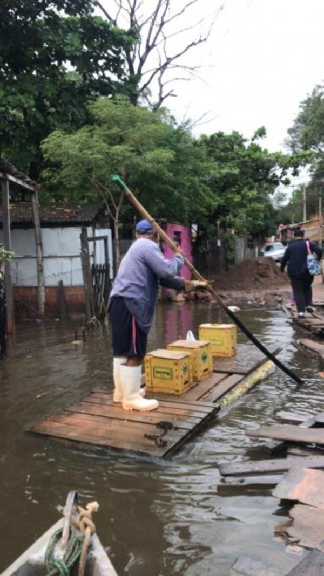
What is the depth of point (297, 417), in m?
5.230
